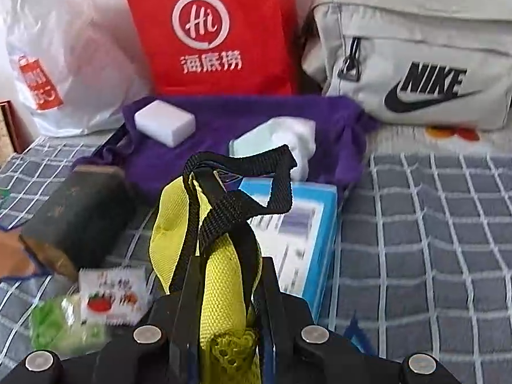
Looking at the white block at pixel [165, 122], how wide is it? -> approximately 5.7 centimeters
How far away does the white block at pixel [165, 122] sit from the point where this was shot? -> approximately 49.2 centimeters
